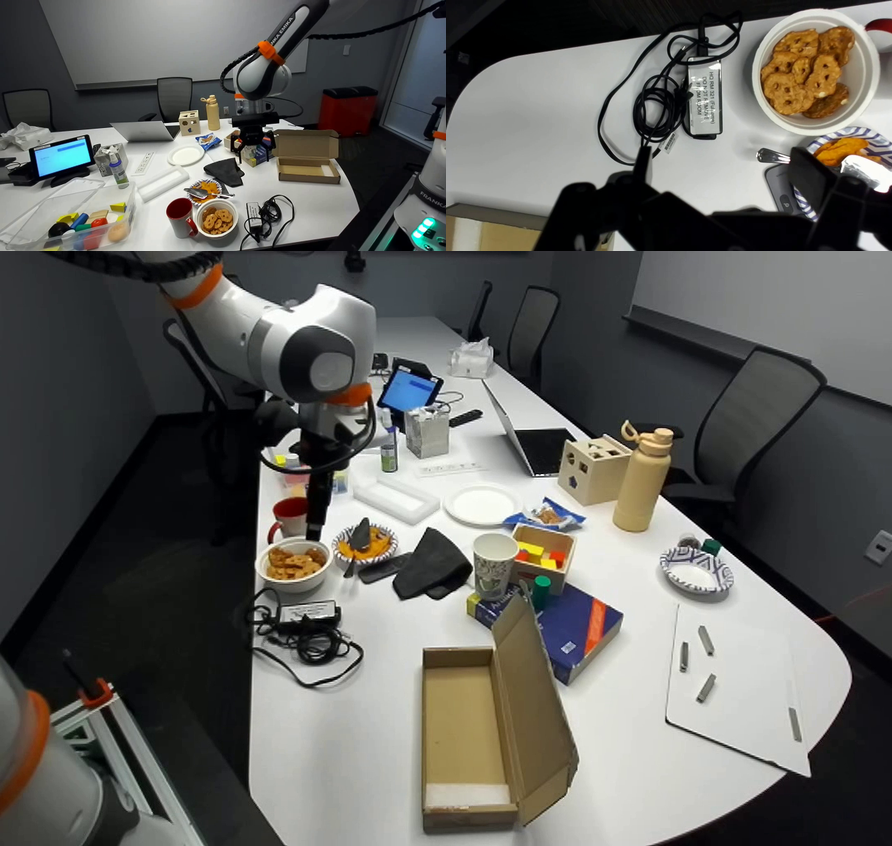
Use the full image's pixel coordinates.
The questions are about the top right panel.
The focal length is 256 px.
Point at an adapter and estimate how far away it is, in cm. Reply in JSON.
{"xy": [704, 101], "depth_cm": 35.1}
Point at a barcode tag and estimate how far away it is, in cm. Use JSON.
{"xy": [670, 143], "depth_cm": 38.4}
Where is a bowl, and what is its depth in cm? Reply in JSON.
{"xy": [863, 73], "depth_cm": 32.7}
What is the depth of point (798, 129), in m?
0.324
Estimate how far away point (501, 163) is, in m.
0.404
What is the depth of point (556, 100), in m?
0.391
